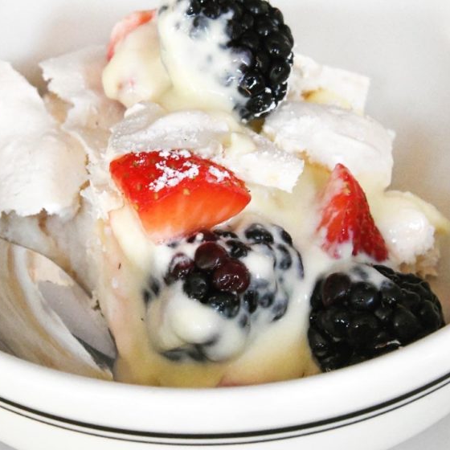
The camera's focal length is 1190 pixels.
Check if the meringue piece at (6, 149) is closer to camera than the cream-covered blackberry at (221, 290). no
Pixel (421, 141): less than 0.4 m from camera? yes
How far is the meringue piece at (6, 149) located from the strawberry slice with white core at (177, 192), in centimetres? 5.0 cm
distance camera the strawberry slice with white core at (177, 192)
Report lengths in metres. 0.201 m
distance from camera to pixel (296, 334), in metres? 0.201 m
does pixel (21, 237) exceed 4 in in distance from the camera yes
